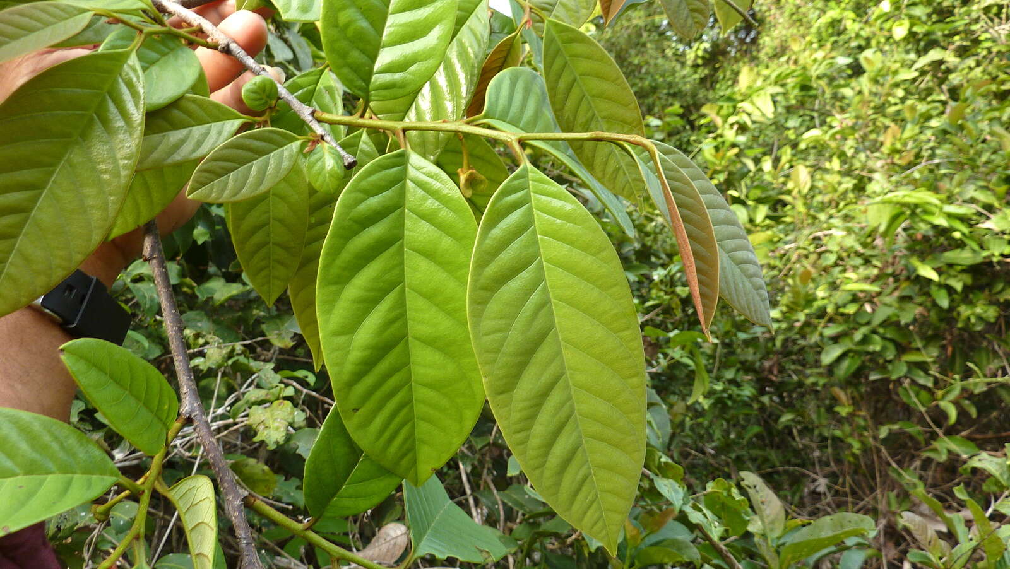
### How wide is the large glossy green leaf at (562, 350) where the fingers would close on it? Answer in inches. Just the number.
2.4

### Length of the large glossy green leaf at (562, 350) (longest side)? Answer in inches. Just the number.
5.9

